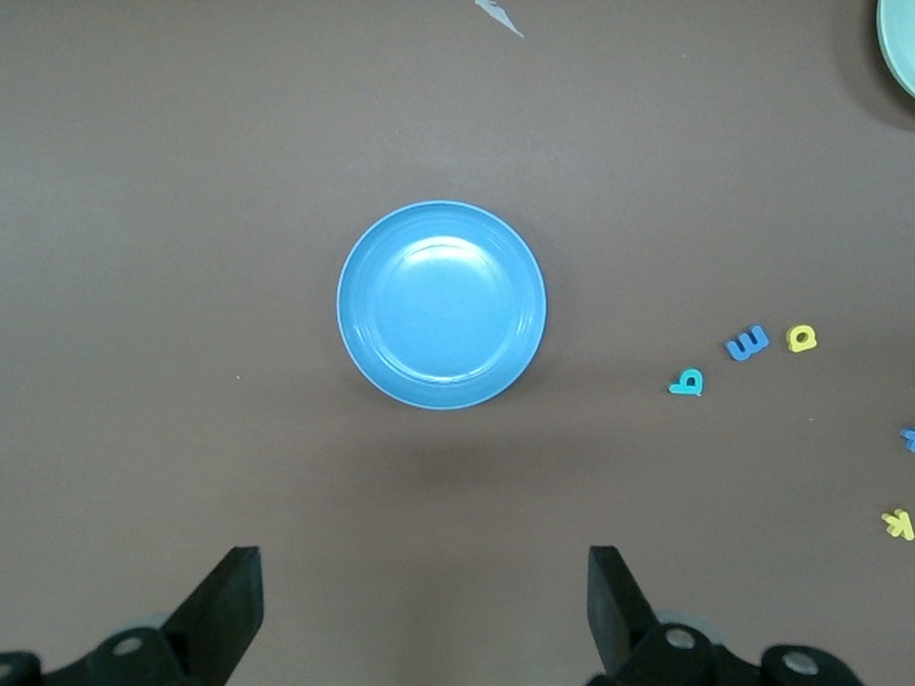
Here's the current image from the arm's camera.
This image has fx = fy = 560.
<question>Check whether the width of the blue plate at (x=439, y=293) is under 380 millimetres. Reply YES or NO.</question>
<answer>YES</answer>
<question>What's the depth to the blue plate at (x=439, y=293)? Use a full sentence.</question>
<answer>The camera is separated from the blue plate at (x=439, y=293) by 538 millimetres.</answer>
